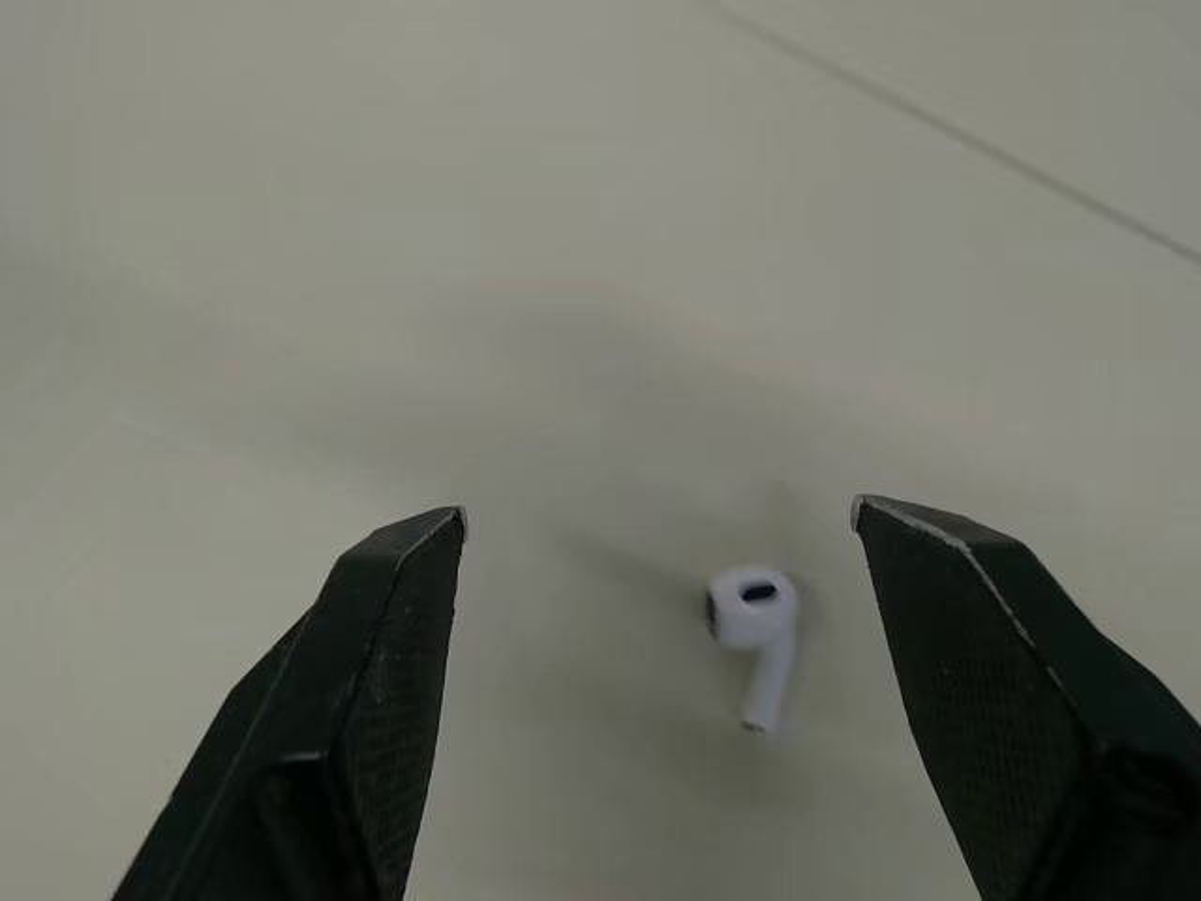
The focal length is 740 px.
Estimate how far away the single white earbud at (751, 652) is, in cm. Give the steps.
Physical size ≈ 2.7 cm
Endpoints: (751, 567), (751, 731)
Size in pixels = 731 - 567 = 164 px
Depth = focal length × physical size / size in pixels = 740 × 2.7 / 164 = 12.2 cm
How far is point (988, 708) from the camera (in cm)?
6.8
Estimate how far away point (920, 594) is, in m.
0.084
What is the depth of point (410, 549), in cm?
7.9
